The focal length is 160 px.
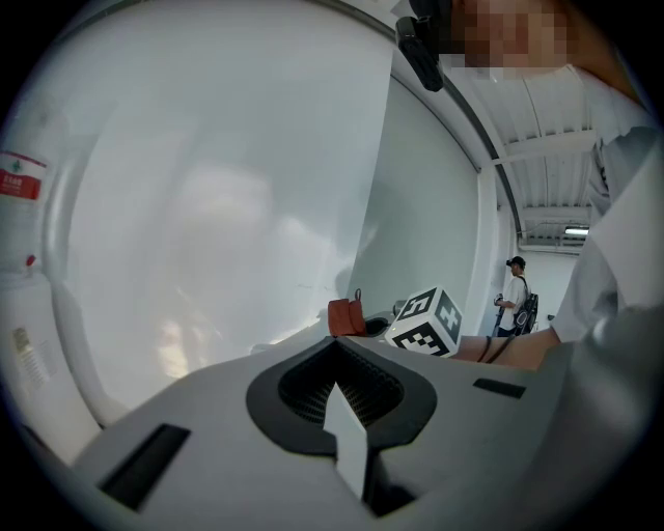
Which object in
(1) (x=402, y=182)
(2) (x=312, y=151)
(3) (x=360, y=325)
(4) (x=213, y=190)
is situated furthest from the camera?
(1) (x=402, y=182)

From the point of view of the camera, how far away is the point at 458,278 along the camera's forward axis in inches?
45.38

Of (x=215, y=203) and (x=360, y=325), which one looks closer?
(x=360, y=325)

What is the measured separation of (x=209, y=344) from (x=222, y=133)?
547mm

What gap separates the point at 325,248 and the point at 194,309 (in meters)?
0.373

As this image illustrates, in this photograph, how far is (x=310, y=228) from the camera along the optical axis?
0.408 m

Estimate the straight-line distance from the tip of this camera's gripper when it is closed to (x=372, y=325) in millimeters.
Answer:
200

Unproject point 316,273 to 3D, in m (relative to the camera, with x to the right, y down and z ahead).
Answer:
(-0.042, 0.030, 0.426)

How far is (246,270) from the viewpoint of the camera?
34.8 cm

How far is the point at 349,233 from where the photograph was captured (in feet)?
1.506

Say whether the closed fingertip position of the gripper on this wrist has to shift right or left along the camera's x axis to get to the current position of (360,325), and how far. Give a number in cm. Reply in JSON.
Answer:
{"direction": "right", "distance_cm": 4.3}

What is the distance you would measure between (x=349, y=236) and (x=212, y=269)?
1.224 ft

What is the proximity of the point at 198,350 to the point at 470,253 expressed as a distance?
2024mm

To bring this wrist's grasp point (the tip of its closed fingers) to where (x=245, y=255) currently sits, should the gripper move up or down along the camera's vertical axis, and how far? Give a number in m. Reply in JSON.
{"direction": "up", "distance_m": 0.070}

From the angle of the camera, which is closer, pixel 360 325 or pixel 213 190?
pixel 360 325

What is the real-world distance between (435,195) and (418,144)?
1.199 feet

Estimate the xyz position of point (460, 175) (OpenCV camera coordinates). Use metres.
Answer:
(1.215, -0.825, 1.125)

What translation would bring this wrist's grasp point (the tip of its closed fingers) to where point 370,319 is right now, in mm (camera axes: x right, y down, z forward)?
(67, 59, 179)

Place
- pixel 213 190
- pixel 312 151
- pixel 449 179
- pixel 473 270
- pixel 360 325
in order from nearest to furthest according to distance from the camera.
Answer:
1. pixel 360 325
2. pixel 213 190
3. pixel 312 151
4. pixel 449 179
5. pixel 473 270

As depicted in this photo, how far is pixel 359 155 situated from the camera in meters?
0.453

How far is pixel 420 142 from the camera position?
2.733 feet

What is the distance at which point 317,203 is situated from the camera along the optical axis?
1.346ft

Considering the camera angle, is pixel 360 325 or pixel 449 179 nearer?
pixel 360 325

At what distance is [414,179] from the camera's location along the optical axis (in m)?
0.802

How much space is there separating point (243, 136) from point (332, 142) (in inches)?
10.10

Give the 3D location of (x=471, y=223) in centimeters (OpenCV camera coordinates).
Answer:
(142.1, -39.8, 126.0)

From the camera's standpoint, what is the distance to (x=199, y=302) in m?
0.303
